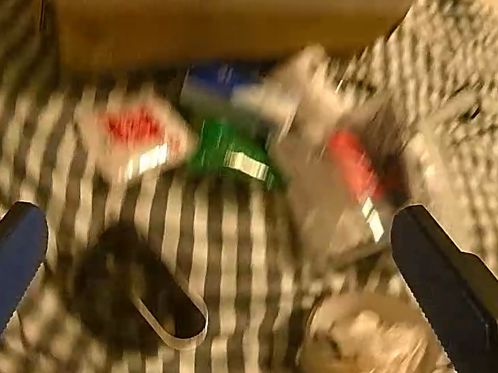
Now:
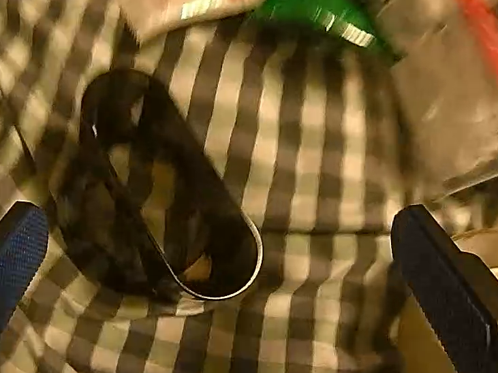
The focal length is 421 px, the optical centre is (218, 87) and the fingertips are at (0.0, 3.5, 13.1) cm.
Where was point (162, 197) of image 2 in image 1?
[139, 286]
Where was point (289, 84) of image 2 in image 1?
[212, 205]
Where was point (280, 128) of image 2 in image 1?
[208, 236]
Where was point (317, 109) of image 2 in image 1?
[232, 220]
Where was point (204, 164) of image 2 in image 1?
[162, 265]
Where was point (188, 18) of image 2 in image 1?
[143, 171]
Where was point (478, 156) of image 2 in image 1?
[344, 243]
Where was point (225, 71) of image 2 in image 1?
[169, 202]
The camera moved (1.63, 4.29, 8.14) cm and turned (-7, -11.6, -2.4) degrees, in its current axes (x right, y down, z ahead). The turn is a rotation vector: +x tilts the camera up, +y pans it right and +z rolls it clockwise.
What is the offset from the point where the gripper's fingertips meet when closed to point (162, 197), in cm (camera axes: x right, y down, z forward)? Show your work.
Same point in image 1: (139, 286)
Lens distortion: too large to triangulate
Estimated depth: about 14.0 cm
Right of the camera = (x - centre x) * depth / focal length = (162 - 218) * 14.0 / 421 = -1.9 cm
Down from the camera = (y - centre y) * depth / focal length = (197 - 87) * 14.0 / 421 = 3.7 cm
Offset = (right, down, depth) - fingertips = (-1.9, 3.7, 14.0) - (0.0, 3.5, 13.1) = (-1.9, 0.2, 0.9) cm
Would closing now pinch that exact spot? maybe
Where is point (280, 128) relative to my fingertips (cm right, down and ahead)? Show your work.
Same point in image 1: (208, 236)
Lens distortion: too large to triangulate
Estimated depth: about 15.9 cm
Right of the camera = (x - centre x) * depth / focal length = (280 - 218) * 15.9 / 421 = 2.3 cm
Down from the camera = (y - centre y) * depth / focal length = (128 - 87) * 15.9 / 421 = 1.5 cm
Offset = (right, down, depth) - fingertips = (2.3, 1.5, 15.9) - (0.0, 3.5, 13.1) = (2.3, -2.0, 2.8) cm
Would closing now pinch that exact spot? no
